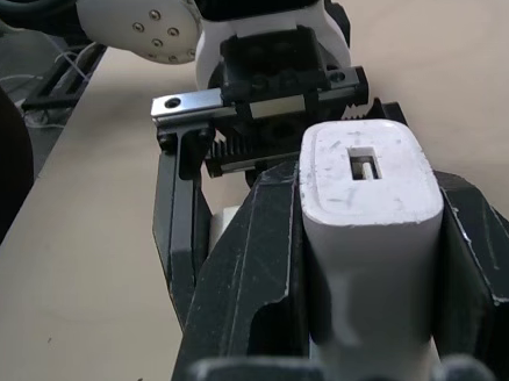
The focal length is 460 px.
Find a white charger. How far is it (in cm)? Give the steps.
Position in the image: (371, 200)
Opposite edges: (314, 260), (434, 260)
Size in pixels = 434 - 314 = 120 px
Physical size ~ 1.8 cm
Depth = focal length * physical size / size in pixels = 460 * 1.8 / 120 = 6.9 cm
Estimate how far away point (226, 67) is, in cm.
15.5
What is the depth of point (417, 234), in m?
0.067
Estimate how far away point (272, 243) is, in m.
0.064
